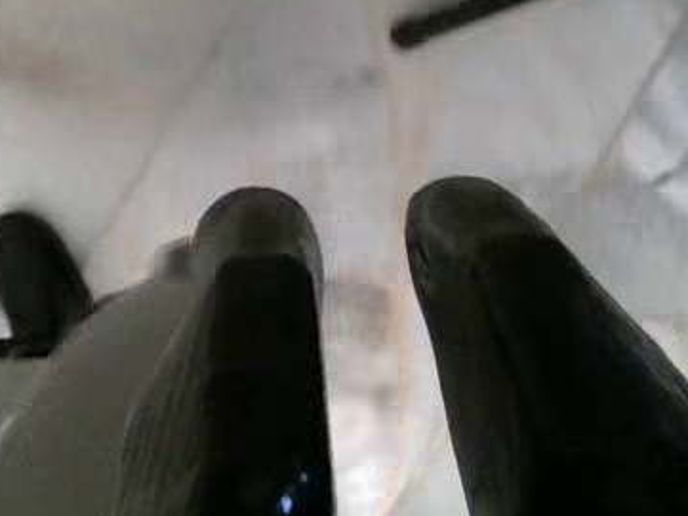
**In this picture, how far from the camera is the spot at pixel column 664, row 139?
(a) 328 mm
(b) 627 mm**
b

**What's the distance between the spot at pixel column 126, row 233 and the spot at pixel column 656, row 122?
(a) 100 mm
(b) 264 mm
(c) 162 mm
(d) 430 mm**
d

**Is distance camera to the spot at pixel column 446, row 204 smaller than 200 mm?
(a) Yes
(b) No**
a

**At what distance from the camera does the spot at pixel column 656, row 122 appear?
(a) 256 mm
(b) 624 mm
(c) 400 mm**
b

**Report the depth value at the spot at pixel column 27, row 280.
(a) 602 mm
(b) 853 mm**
a

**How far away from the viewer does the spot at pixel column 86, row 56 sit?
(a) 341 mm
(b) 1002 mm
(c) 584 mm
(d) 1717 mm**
c

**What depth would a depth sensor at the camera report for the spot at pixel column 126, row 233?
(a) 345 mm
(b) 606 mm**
b

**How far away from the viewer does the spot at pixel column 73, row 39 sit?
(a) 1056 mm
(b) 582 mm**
b

